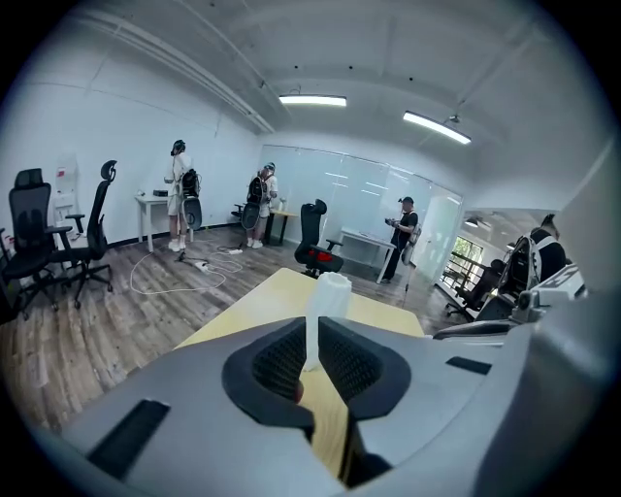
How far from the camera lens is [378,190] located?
127.95 inches

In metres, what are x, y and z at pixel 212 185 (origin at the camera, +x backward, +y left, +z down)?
(-2.854, 2.192, -1.338)

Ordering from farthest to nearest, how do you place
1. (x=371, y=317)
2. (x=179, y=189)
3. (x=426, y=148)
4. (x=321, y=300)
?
(x=426, y=148) > (x=179, y=189) > (x=371, y=317) > (x=321, y=300)

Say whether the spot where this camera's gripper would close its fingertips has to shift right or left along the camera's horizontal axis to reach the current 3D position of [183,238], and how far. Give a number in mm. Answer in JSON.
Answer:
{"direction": "left", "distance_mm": 2025}

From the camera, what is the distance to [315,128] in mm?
3326

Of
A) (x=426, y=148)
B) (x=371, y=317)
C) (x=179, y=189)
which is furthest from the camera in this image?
(x=426, y=148)

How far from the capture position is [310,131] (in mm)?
3373

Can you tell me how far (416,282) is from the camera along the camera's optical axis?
10.111ft

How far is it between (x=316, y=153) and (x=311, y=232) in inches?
107.57

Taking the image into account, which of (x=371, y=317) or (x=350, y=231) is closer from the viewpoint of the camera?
(x=371, y=317)

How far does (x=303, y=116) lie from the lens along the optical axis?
331.8 cm

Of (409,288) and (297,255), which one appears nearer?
(297,255)

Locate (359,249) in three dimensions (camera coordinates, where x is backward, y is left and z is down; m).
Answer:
(-3.534, -1.232, 0.128)

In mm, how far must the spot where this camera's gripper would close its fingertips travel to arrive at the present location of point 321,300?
101

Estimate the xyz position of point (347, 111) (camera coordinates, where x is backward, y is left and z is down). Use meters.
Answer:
(-2.955, -0.983, -3.457)

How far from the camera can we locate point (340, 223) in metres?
3.60

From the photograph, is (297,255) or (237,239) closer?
(297,255)

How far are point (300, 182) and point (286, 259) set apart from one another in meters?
2.15

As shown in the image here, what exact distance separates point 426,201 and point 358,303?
3.85 m

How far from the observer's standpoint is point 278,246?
10.858 ft

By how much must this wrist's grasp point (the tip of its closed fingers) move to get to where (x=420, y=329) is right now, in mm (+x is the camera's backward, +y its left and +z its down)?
(-336, -424, 278)

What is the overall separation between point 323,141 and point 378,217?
7.974 ft

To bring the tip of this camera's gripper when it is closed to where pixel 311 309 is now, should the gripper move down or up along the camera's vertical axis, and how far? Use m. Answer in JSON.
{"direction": "down", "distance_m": 0.047}

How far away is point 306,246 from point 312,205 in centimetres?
51.0

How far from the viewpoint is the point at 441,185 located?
2.79 m

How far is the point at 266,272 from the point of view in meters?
2.10

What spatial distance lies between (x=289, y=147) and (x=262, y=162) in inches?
35.07
